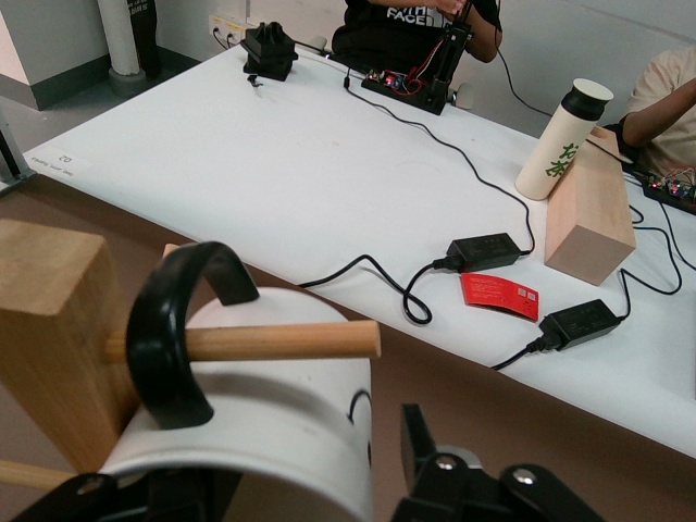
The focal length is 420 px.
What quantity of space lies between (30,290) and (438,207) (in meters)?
0.668

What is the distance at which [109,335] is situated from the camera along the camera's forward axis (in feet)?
0.384

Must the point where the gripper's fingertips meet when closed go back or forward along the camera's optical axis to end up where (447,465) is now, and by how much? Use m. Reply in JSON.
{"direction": "back", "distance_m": 0.053}

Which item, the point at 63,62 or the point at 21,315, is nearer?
the point at 21,315

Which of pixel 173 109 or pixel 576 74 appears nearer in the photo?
pixel 173 109

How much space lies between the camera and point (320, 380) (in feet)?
0.481

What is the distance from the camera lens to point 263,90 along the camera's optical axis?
0.856m

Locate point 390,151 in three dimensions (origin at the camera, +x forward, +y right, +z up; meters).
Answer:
(0.801, 0.075, 0.217)

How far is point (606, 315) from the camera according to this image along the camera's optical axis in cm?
58.4

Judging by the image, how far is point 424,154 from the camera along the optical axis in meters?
0.817

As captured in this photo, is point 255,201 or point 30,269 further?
point 255,201

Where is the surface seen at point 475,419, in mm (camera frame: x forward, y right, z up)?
(462, 137, -169)

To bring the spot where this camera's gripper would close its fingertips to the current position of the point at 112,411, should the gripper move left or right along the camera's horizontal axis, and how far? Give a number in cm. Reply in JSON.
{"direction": "left", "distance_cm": 6.4}

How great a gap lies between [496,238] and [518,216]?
0.131m

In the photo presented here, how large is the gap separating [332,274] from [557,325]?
0.306 meters

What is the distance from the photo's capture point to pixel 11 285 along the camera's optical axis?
9.3 cm

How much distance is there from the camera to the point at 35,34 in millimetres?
1618

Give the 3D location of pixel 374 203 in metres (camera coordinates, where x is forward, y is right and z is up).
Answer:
(0.683, 0.038, 0.100)

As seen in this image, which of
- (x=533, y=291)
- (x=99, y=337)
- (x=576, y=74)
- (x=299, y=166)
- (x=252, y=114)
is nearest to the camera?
(x=99, y=337)

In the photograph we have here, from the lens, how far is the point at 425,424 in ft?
0.457

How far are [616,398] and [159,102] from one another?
848 mm

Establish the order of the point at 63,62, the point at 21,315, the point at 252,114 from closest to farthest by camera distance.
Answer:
the point at 21,315 → the point at 252,114 → the point at 63,62

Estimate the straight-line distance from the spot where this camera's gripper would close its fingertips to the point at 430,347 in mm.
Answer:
367

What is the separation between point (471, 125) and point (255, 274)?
0.657 m

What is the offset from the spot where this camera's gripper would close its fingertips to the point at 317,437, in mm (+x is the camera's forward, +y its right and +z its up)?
(-38, 0, 10)

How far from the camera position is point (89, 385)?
0.376 feet

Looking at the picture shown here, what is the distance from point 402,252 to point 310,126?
0.341 metres
